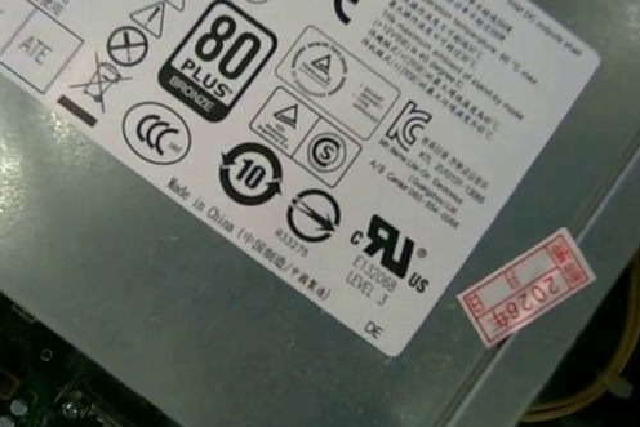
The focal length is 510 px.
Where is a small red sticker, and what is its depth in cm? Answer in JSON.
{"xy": [511, 297], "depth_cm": 5.8}
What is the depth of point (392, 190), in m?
0.057
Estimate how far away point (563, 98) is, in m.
0.059
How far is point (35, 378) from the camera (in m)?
0.191
